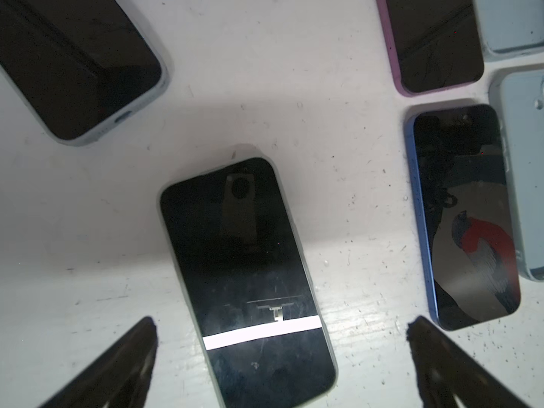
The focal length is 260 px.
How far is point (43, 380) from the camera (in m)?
0.144
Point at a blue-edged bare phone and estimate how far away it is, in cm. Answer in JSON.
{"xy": [453, 137], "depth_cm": 18.3}
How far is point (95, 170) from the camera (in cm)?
15.3
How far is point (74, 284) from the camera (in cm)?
14.8
